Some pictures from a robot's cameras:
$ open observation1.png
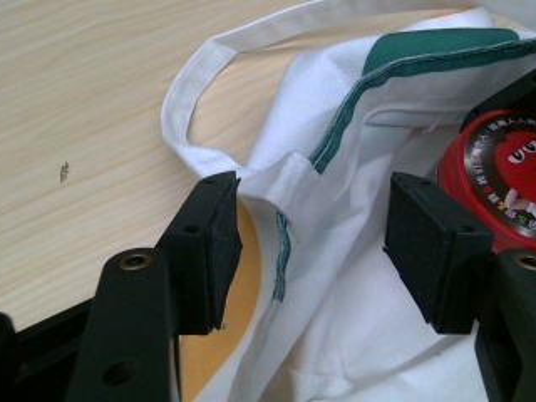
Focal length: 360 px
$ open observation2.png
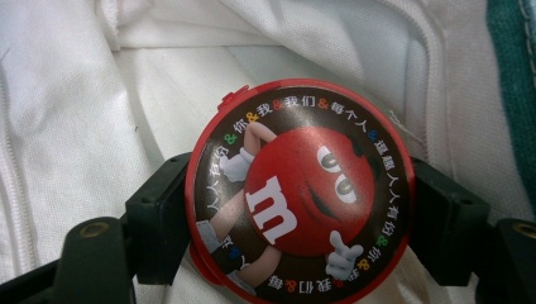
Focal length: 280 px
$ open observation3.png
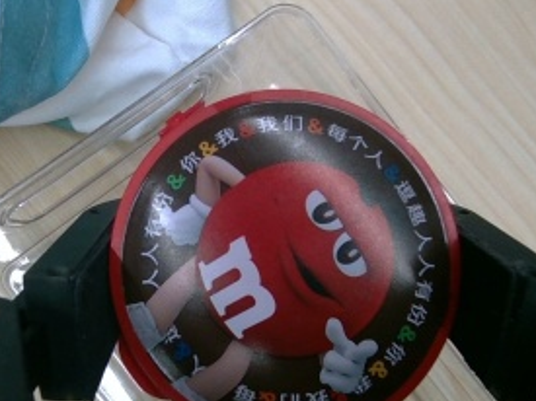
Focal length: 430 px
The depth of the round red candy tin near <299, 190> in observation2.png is 0.067 metres.
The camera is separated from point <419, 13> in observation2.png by 0.091 metres.
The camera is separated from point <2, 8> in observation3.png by 0.111 metres.
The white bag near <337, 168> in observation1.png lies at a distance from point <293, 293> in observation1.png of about 0.057 metres.
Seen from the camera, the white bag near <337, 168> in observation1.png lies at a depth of 0.153 metres.
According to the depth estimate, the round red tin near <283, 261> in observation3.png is 0.069 metres from the camera.
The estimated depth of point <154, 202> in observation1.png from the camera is 0.247 metres.
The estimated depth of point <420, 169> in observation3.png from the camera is 0.072 metres.
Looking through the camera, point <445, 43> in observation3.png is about 0.245 metres away.
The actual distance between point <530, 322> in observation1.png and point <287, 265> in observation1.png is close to 0.094 metres.
